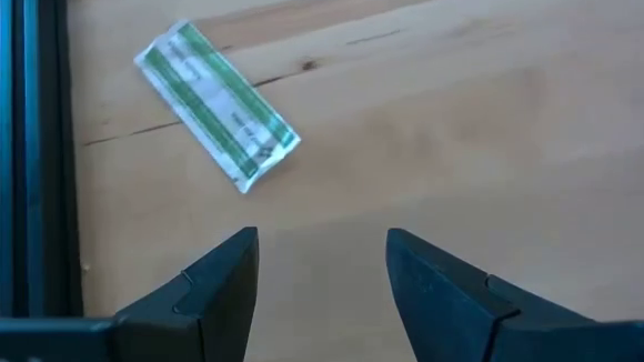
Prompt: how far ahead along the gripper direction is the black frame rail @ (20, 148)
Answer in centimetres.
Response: about 5.3 centimetres

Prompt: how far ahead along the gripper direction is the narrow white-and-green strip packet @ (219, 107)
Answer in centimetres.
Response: about 7.1 centimetres

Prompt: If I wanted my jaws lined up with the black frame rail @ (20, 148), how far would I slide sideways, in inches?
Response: left: 5.1 inches

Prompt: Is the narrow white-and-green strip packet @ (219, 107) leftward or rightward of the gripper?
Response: left

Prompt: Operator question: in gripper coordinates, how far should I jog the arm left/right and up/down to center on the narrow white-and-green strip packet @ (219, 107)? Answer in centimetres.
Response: left: 4.6 centimetres; up: 3.2 centimetres

